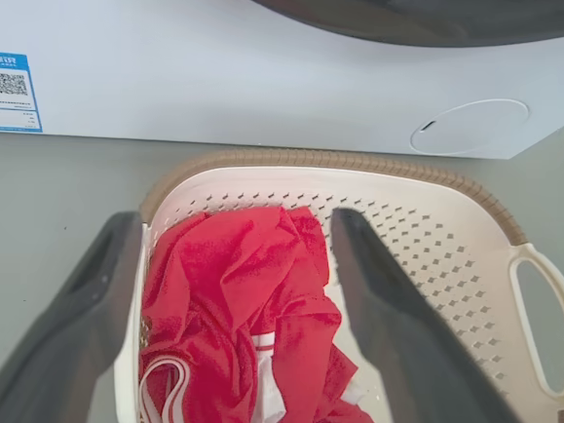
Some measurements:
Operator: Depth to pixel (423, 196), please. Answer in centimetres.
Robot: 41.5 centimetres
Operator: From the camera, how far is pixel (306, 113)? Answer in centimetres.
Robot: 44.9 centimetres
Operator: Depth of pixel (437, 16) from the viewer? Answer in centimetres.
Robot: 28.8 centimetres
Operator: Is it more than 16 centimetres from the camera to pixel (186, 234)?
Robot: yes
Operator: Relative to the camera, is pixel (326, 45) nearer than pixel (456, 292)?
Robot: yes
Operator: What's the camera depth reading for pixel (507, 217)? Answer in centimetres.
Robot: 39.1 centimetres
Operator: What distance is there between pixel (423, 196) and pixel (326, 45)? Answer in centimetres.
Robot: 15.1 centimetres
